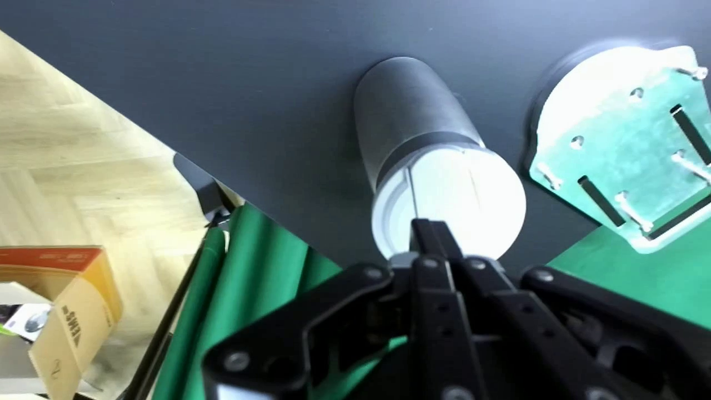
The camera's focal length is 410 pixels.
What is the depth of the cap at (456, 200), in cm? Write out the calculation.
True size ≈ 8.2 cm
Endpoints: (374, 200), (525, 201)
Size in the image = sqrt((525 - 374)^2 + (201 - 200)^2) = 151 px
Distance from the camera = focal length * true size / size in the image = 410 * 8.2 / 151 = 22.3 cm
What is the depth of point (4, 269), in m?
1.30
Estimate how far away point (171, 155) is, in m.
1.25
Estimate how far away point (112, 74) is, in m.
0.41
